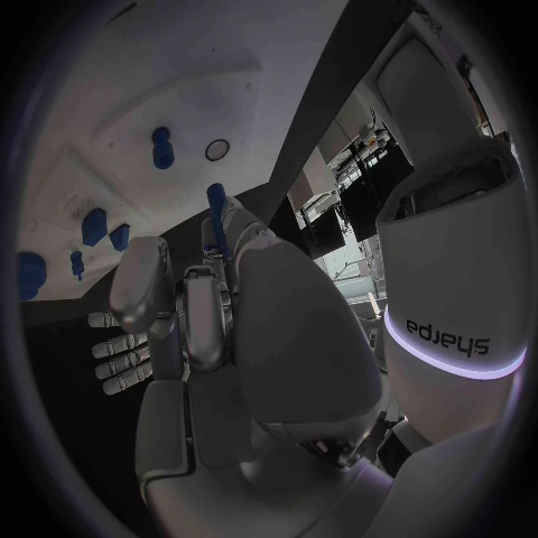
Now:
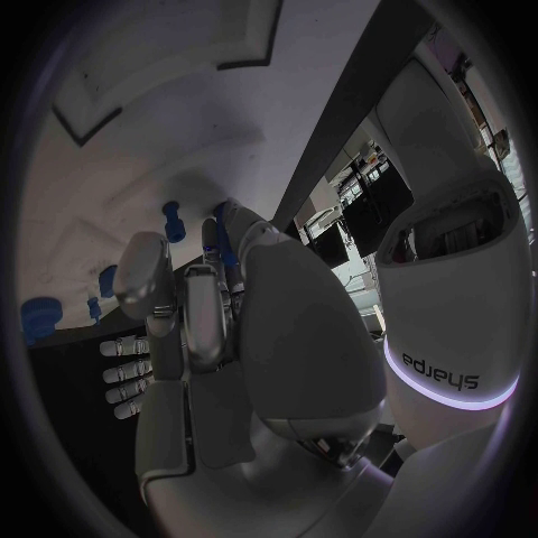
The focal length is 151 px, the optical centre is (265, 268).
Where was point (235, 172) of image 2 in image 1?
[231, 105]
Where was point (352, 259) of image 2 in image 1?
[348, 244]
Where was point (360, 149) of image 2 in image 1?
[359, 131]
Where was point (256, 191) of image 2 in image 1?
[252, 137]
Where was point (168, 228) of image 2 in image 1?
[156, 150]
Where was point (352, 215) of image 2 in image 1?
[349, 201]
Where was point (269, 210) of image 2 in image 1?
[265, 168]
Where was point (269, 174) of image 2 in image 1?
[266, 119]
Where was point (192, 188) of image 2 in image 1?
[185, 117]
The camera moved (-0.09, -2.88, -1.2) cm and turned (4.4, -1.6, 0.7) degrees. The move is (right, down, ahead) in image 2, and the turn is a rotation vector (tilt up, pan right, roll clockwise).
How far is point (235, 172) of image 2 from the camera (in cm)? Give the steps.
In image 1: (231, 105)
Lens distortion: too large to triangulate
Estimated depth ≈ 10.1 cm
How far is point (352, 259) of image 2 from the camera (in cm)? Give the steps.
In image 1: (348, 244)
Lens distortion: too large to triangulate
Estimated depth ≈ 329.2 cm
